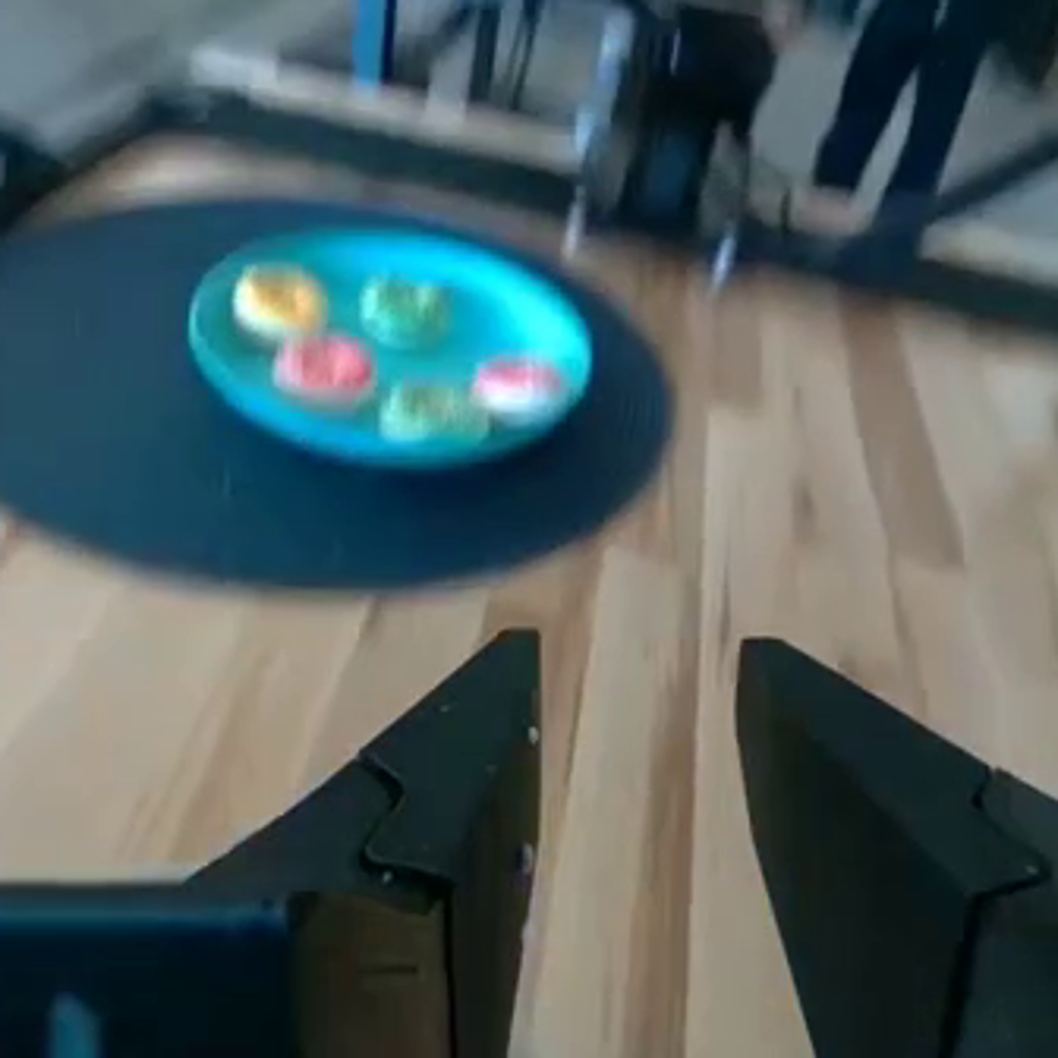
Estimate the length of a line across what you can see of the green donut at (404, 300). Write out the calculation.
True span ≈ 4.7 cm
Opposite edges: (363, 313), (448, 313)
Apparent span = 448 - 363 = 85 px
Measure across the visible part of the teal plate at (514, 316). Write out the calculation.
True span ≈ 20.1 cm
Opposite edges: (188, 333), (590, 364)
Apparent span = sqrt((590 - 188)^2 + (364 - 333)^2) = 403 px
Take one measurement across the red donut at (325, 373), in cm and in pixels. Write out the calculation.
True span ≈ 4.7 cm
Opposite edges: (275, 369), (373, 369)
Apparent span = 373 - 275 = 98 px
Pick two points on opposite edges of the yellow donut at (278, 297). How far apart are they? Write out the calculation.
True span ≈ 4.7 cm
Opposite edges: (234, 303), (325, 303)
Apparent span = 325 - 234 = 91 px
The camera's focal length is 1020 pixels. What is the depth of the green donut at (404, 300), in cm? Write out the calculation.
Distance from the camera = focal length * true span / apparent span = 1020 * 4.7 / 85 = 56.4 cm
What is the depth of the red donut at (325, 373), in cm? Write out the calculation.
Distance from the camera = focal length * true span / apparent span = 1020 * 4.7 / 98 = 48.9 cm
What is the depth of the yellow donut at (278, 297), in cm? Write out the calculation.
Distance from the camera = focal length * true span / apparent span = 1020 * 4.7 / 91 = 52.7 cm
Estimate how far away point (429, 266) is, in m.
0.604
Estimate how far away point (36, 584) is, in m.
0.385
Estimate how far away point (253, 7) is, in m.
4.027
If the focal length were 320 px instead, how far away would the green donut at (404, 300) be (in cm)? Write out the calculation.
Distance from the camera = focal length * true span / apparent span = 320 * 4.7 / 85 = 17.7 cm
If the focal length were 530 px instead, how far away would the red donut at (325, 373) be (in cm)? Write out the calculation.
Distance from the camera = focal length * true span / apparent span = 530 * 4.7 / 98 = 25.4 cm
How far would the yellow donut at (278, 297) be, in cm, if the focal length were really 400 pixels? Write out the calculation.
Distance from the camera = focal length * true span / apparent span = 400 * 4.7 / 91 = 20.7 cm
